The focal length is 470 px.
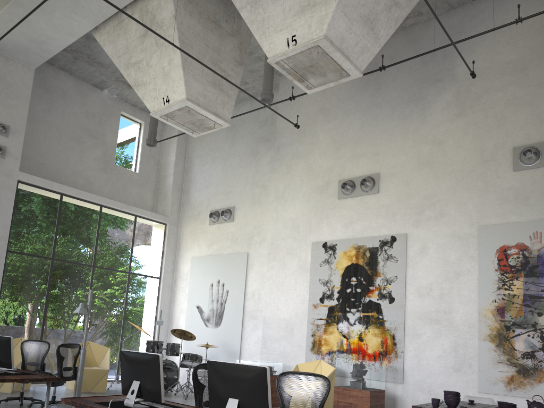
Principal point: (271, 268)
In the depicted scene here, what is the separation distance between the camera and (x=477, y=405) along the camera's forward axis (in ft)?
21.3

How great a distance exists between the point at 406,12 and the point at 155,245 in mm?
30102

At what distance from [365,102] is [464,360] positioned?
611cm

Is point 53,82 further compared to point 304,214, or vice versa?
point 53,82

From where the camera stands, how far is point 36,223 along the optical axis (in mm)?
29889

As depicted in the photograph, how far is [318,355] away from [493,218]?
4.58m

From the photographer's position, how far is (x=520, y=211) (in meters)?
8.31

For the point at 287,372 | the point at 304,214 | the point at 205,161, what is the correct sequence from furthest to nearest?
the point at 205,161, the point at 304,214, the point at 287,372

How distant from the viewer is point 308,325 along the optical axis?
1075 cm

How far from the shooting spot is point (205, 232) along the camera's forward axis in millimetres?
14245

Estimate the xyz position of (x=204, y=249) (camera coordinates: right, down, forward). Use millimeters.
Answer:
(-2055, -575, 14160)

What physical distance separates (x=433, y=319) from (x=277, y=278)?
402 centimetres

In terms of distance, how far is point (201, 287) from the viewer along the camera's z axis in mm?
13917

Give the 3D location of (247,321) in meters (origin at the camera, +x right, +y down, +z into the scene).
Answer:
(-0.65, 1.41, 12.58)

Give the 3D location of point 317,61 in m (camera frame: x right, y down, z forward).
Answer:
(0.73, -3.30, 7.42)

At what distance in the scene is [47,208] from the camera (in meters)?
29.8

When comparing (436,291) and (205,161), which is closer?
(436,291)

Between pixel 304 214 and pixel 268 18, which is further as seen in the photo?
pixel 304 214

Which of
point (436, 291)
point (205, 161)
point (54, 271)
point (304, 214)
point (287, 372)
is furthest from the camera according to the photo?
point (54, 271)

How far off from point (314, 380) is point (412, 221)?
5761mm

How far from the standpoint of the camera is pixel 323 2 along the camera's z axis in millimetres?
6814

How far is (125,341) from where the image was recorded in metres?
34.2

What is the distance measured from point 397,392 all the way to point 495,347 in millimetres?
2047
